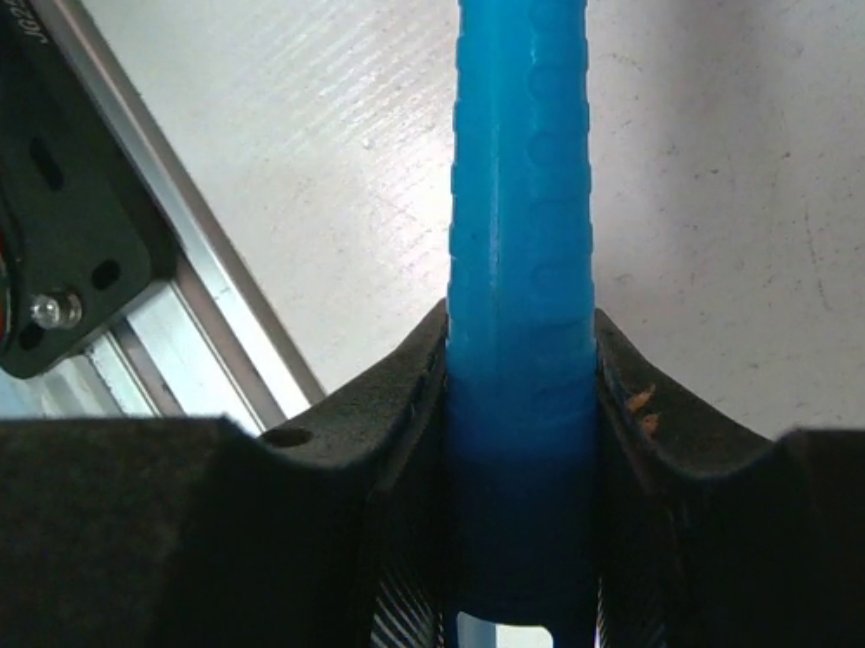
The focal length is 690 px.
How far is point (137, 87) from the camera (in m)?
0.190
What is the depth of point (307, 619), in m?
0.052
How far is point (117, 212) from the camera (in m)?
0.186
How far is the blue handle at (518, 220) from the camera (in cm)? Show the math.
Physical span ≈ 2.0 cm
Edges: (453, 220), (588, 220)
Span in pixels = 588 − 453 = 135 px
Depth = focal length × physical span / span in pixels = 690 × 2.0 / 135 = 10.2 cm
